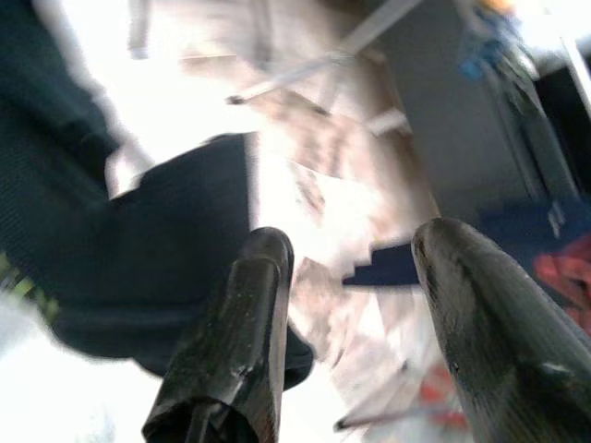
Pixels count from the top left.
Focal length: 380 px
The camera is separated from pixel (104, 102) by 24.6 cm.
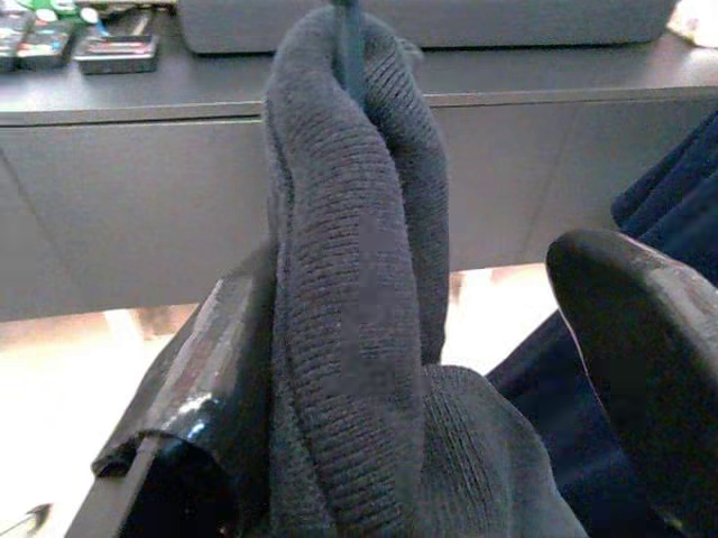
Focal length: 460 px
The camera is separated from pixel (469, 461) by 8.4 cm.
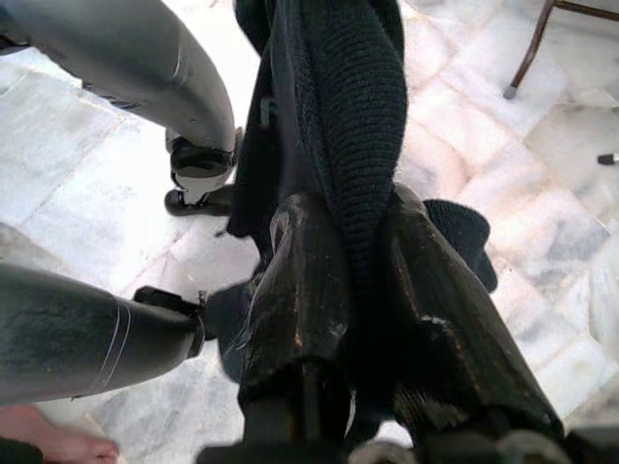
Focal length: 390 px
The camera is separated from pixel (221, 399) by 79.0 cm.
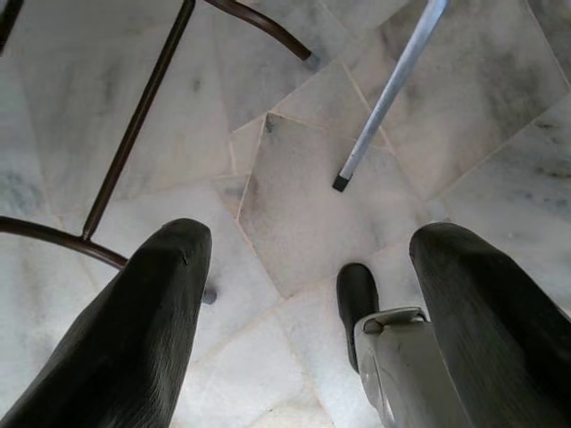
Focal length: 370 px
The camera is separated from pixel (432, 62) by 66.1 cm.
